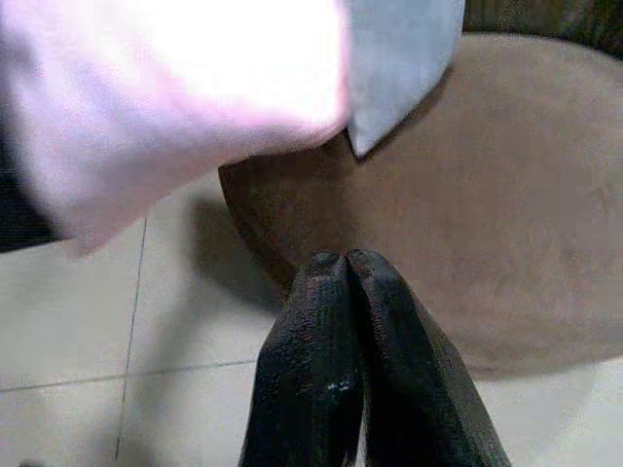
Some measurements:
- brown seat pixel: 526,214
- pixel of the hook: No hook in this image
